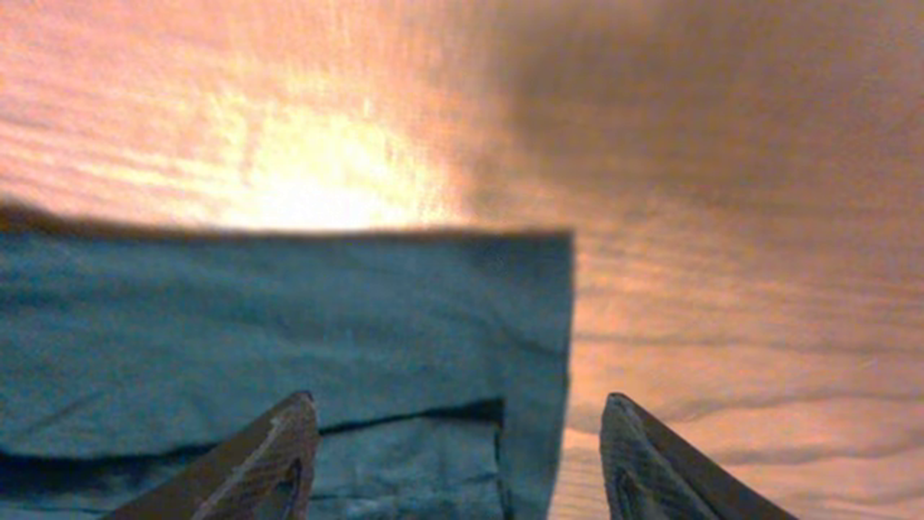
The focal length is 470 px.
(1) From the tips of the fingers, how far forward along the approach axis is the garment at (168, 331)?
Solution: Approximately 0.077 m
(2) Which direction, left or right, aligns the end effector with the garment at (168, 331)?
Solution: Left
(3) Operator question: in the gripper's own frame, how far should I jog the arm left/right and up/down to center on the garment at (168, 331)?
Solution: Left by 0.111 m, down by 0.028 m
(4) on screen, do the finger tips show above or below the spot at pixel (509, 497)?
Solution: Above
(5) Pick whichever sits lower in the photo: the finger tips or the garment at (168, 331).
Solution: The finger tips
